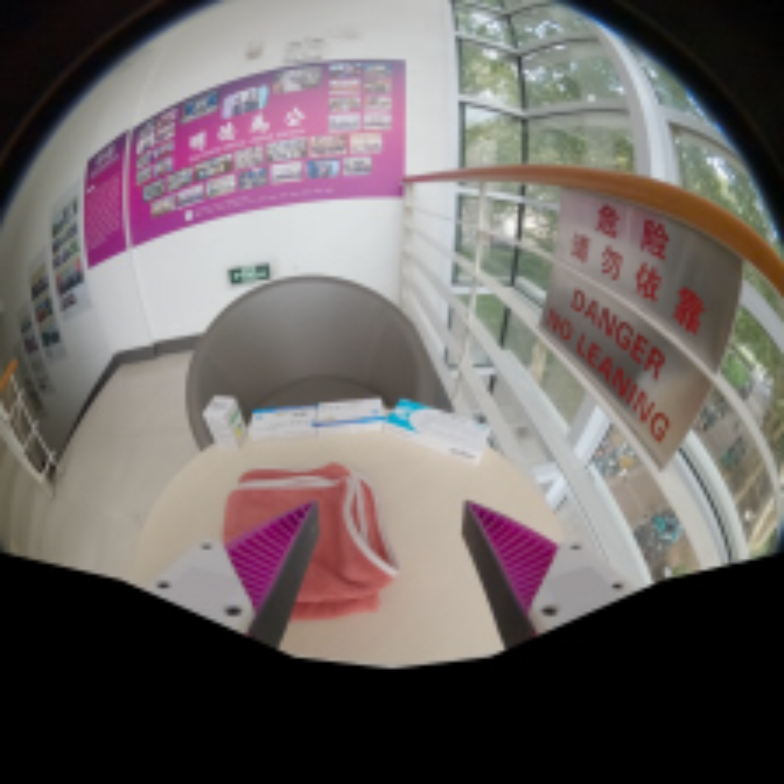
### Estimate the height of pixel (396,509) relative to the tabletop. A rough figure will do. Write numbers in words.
Zero millimetres

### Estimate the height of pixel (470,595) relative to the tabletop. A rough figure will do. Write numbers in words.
Zero millimetres

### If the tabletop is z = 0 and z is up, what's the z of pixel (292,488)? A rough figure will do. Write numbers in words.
Forty-six millimetres

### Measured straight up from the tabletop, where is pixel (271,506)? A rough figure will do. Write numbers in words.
Fifty-one millimetres

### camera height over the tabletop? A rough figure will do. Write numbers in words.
Three hundred forty-four millimetres

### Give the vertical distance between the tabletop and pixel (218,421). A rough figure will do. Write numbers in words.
Sixty-one millimetres

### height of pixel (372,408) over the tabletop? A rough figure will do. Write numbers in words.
Twenty millimetres

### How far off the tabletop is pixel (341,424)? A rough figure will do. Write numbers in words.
Sixteen millimetres

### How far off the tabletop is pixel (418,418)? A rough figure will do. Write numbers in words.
Twenty-three millimetres

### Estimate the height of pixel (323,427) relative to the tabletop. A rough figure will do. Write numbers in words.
Fifteen millimetres

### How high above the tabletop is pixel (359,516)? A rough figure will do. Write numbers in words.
Thirty-six millimetres

